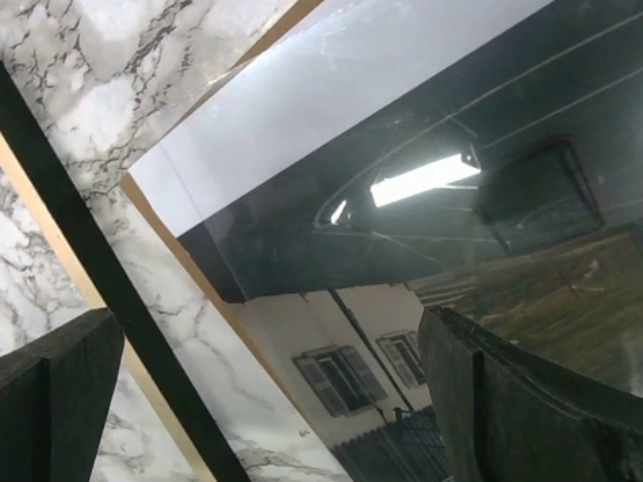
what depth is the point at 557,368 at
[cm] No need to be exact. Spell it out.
ten centimetres

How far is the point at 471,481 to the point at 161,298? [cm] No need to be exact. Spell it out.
twenty centimetres

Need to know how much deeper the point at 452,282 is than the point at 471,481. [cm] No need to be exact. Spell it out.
eight centimetres

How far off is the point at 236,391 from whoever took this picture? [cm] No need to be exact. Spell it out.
twenty-eight centimetres

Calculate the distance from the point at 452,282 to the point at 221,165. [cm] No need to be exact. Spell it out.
ten centimetres

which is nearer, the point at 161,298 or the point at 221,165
the point at 221,165

